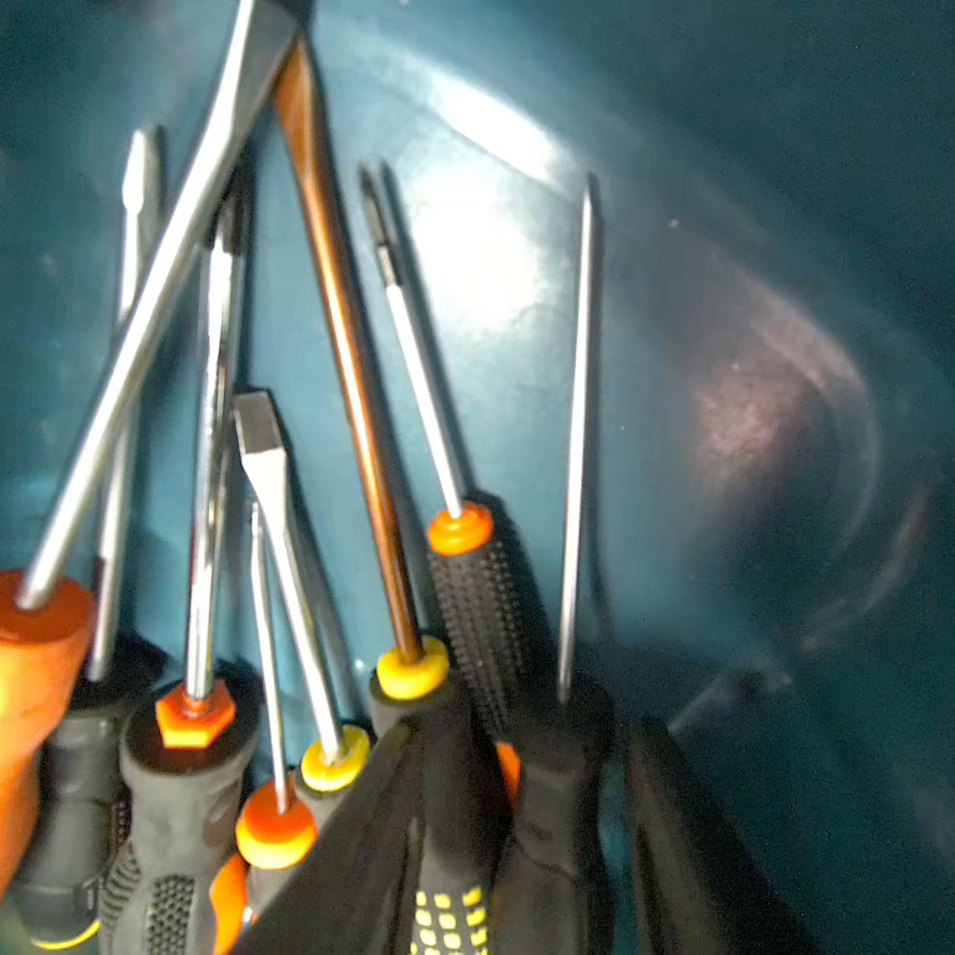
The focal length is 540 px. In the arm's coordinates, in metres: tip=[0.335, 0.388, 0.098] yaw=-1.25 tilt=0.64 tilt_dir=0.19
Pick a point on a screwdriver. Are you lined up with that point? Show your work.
Screwdriver: pixel (174, 890)
Where the gripper would land, going straight down: (524, 769)
Error right in the picture ≈ -0.071 m
Error up in the picture ≈ -0.030 m
Picture right, in the arm's axes = (cos(yaw), sin(yaw)) = (cos(-1.25), sin(-1.25)) = (0.315, -0.949)
Picture up, in the arm's axes = (-sin(yaw), cos(yaw)) = (0.949, 0.315)
Move = error right * picture right + error up * picture up = -0.071 * (0.315, -0.949) + (-0.030) * (0.949, 0.315) = (-0.051, 0.058) m
New position = tip + move = (0.335, 0.388) + (-0.051, 0.058) = (0.284, 0.446) m
Distance to move = sqrt((-0.051)^2 + 0.058^2) = 0.077 m
Lined up (within 0.02 m)? 0.077 >= 0.02, so no
